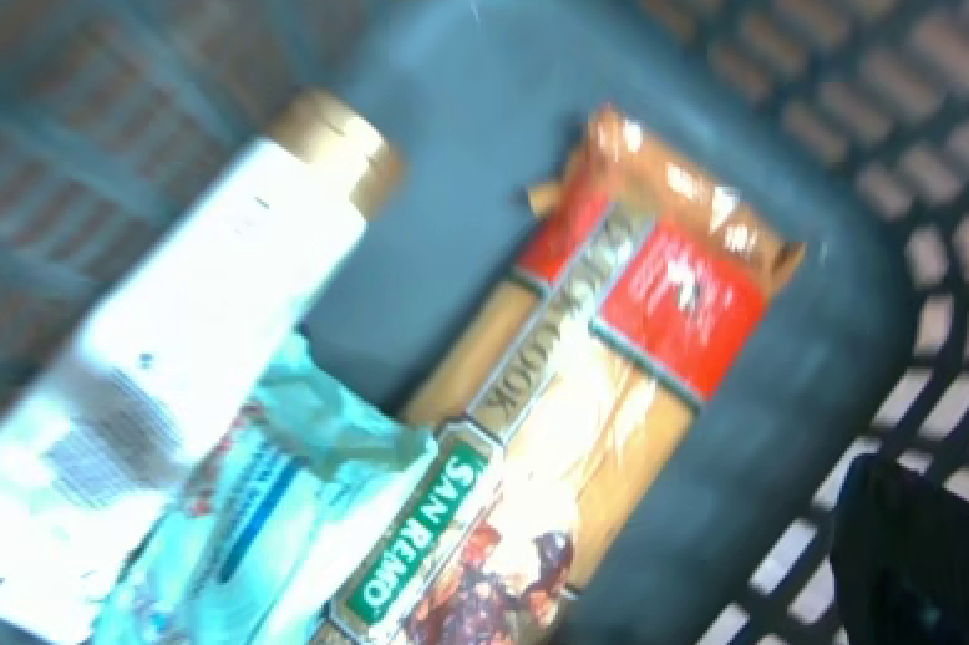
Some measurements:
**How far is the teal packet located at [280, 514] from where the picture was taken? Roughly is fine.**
Around 26 centimeters.

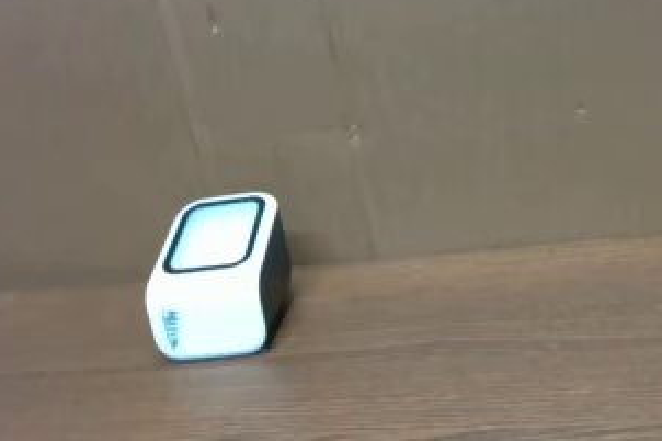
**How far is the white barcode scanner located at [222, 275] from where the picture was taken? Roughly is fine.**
Around 52 centimeters.

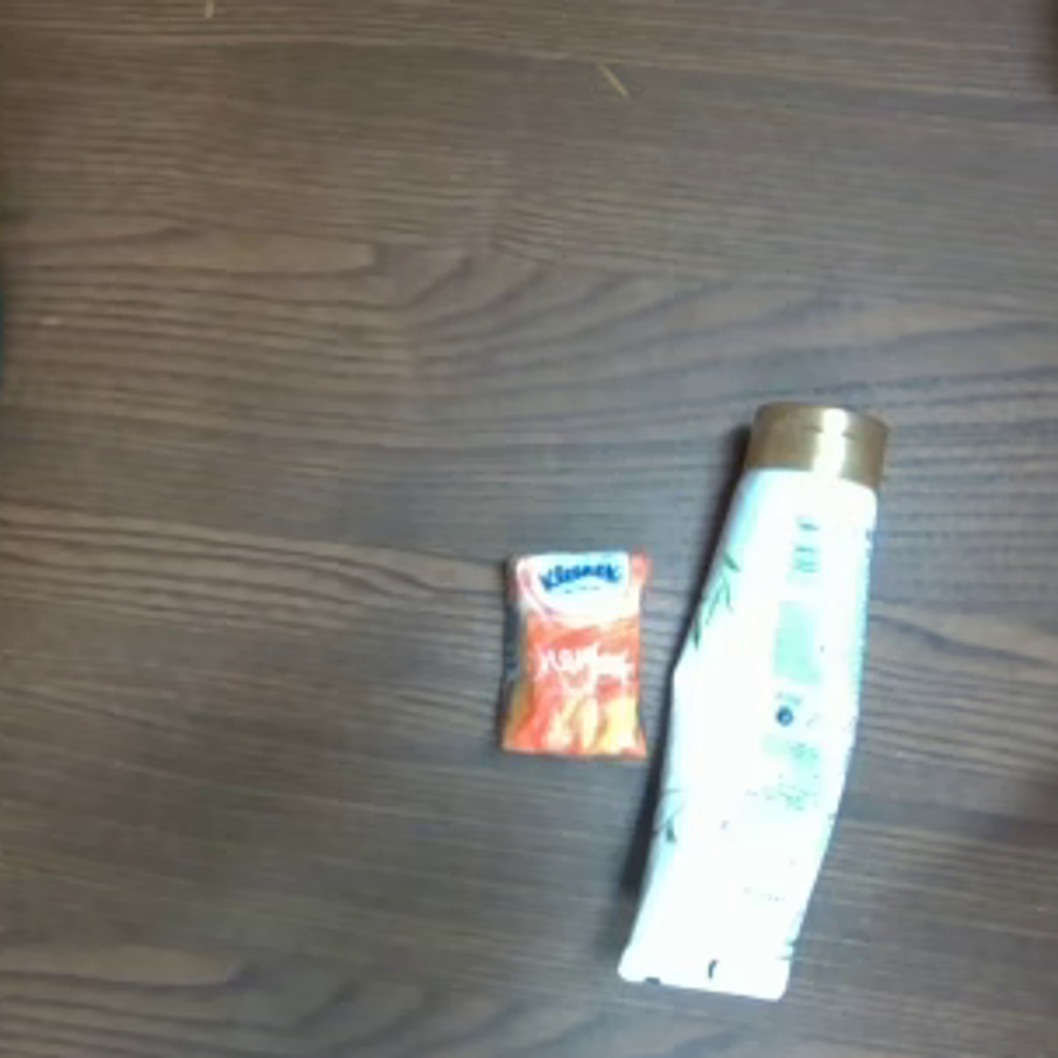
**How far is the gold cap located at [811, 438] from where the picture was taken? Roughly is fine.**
Around 41 centimeters.

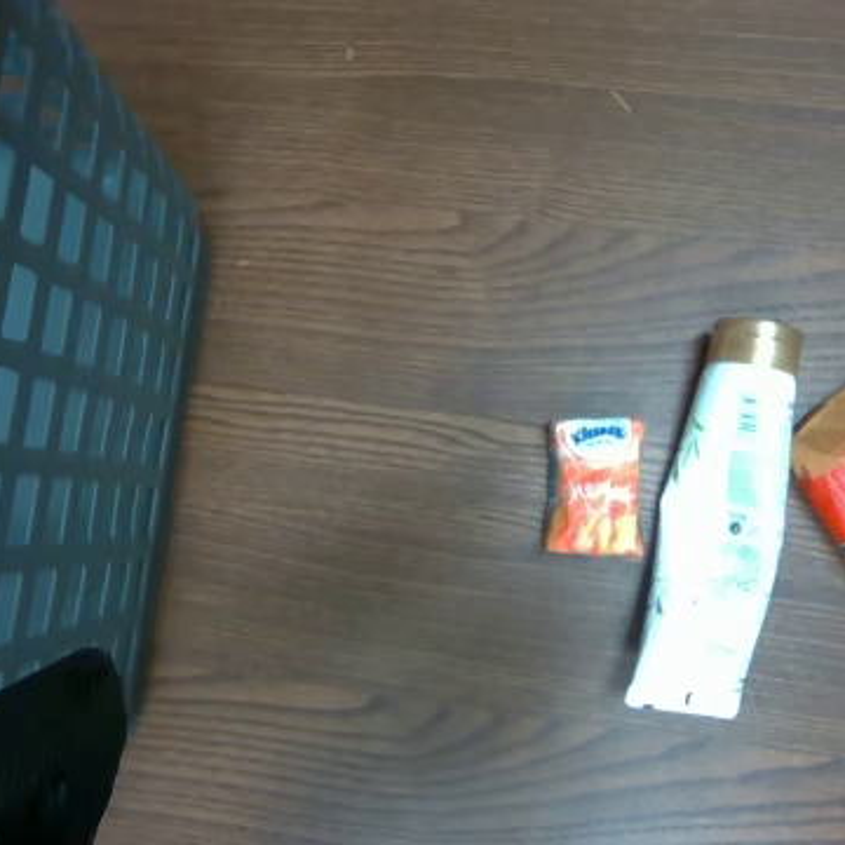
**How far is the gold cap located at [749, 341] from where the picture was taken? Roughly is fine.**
Around 41 centimeters.

